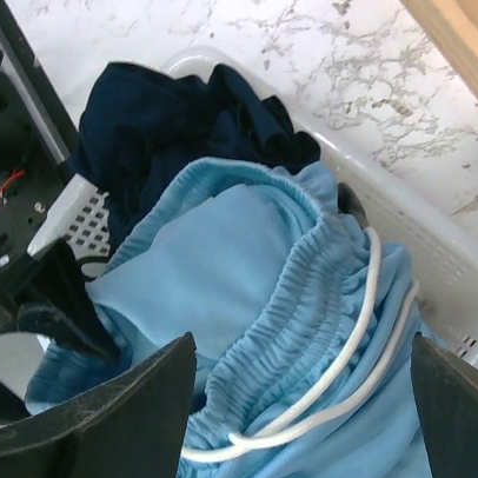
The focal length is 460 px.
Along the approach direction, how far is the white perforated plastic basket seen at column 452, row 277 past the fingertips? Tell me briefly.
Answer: I'd say 14.8 centimetres.
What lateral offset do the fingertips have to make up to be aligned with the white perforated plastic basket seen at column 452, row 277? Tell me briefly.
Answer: About 11.2 centimetres right, I think.
